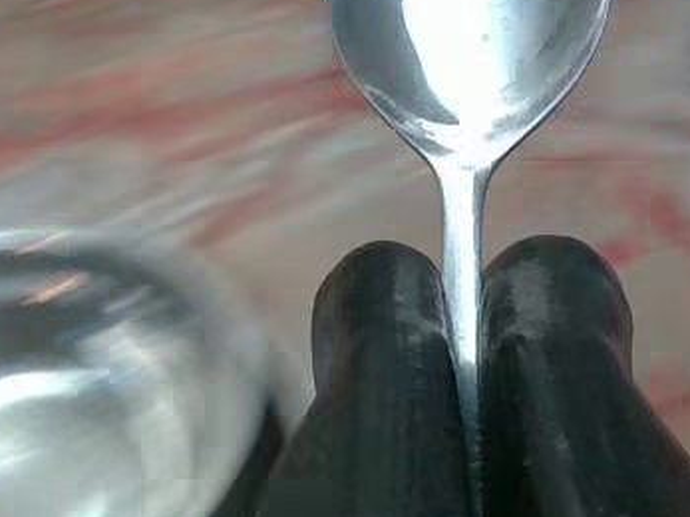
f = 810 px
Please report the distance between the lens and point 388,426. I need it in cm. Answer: Approximately 6.6 cm
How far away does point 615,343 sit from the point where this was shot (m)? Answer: Approximately 0.080 m
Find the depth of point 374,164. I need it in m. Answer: Approximately 0.358 m
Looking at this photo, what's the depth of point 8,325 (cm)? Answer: Approximately 23.3 cm
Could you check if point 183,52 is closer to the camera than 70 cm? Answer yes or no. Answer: Yes
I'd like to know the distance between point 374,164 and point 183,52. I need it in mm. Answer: Approximately 168 mm
